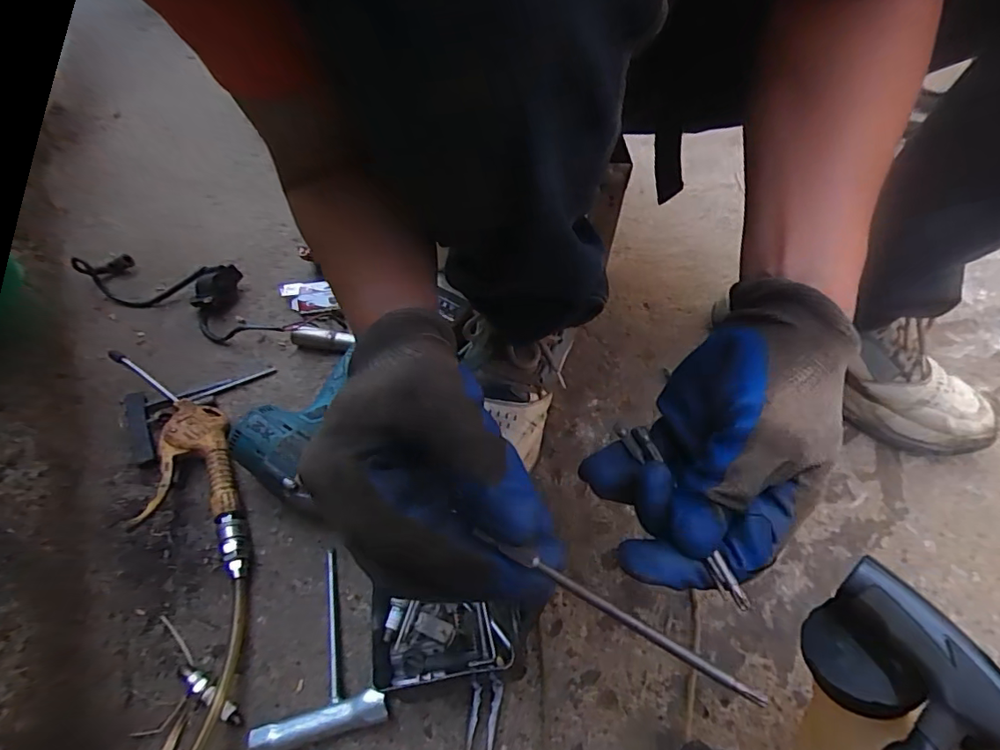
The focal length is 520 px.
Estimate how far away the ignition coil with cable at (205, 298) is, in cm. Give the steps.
Edge pixels: (71, 258), (283, 330)
True size ≈ 26.7 cm
Size in pixels = sqrt((283 - 71)^2 + (330 - 258)^2) = 224 px
Distance = focal length * true size / size in pixels = 520 * 26.7 / 224 = 62.0 cm
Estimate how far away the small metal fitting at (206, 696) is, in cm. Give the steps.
Edge pixels: (180, 667), (239, 725)
True size ≈ 5.9 cm
Size in pixels = sqrt((239 - 180)^2 + (725 - 667)^2) = 83 px
Distance = focal length * true size / size in pixels = 520 * 5.9 / 83 = 37.0 cm
